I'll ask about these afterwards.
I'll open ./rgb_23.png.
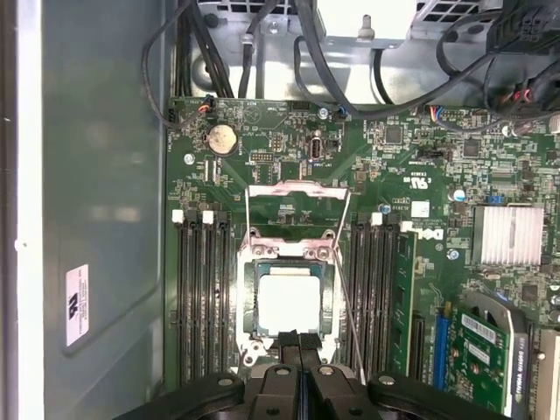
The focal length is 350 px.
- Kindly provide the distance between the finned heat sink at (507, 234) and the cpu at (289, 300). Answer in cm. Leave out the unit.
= 16.6
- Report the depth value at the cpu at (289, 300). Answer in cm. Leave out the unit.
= 25.0
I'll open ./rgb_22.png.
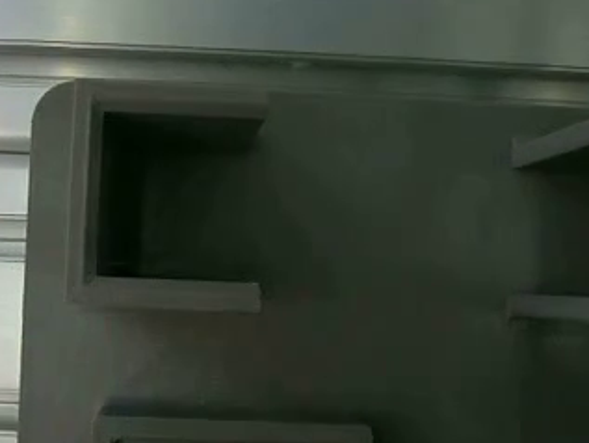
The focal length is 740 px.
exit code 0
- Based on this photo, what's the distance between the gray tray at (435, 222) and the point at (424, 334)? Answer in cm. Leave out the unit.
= 2.5
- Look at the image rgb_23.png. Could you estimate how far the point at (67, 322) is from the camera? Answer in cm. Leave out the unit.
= 13.8
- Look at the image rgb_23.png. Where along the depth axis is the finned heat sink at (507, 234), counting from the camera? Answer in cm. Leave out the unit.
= 24.9
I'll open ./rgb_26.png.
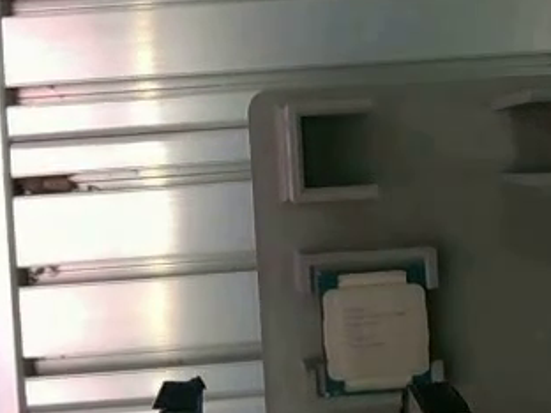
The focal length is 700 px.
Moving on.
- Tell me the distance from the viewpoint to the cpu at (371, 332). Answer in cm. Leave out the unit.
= 29.5
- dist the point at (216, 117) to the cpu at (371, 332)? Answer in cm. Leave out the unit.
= 11.3
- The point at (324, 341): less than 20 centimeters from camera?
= No
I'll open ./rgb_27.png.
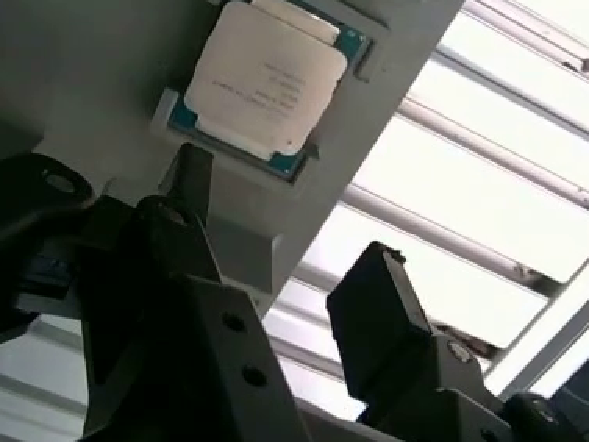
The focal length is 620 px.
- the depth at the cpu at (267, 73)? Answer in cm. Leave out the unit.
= 19.8
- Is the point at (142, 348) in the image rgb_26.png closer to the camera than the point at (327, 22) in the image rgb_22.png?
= No
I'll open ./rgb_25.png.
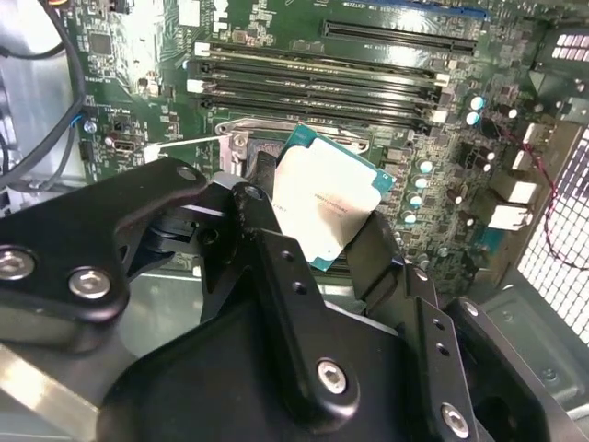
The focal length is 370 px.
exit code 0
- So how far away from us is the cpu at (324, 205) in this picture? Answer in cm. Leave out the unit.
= 14.5
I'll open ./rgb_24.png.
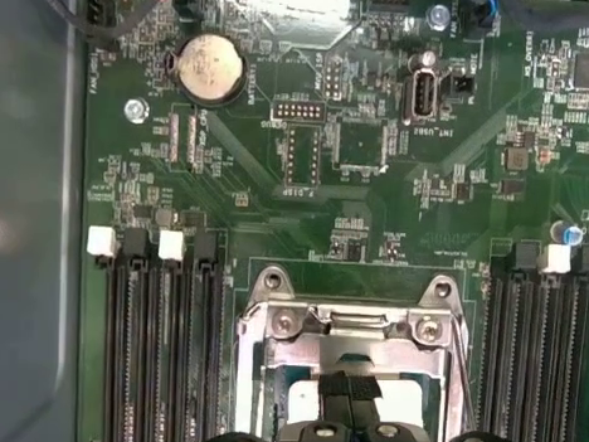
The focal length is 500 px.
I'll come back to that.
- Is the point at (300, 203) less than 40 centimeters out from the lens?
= Yes
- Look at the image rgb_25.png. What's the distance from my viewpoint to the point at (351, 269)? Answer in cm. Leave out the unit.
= 14.6
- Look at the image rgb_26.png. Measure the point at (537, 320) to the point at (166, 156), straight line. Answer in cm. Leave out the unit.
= 17.8
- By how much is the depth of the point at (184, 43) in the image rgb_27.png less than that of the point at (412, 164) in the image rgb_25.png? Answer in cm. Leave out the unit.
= 5.0
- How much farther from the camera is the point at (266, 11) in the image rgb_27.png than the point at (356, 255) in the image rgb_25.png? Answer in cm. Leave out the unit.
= 4.4
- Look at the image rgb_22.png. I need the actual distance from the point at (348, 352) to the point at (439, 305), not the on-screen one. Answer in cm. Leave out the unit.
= 2.3
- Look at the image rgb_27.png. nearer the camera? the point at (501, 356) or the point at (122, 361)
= point at (122, 361)
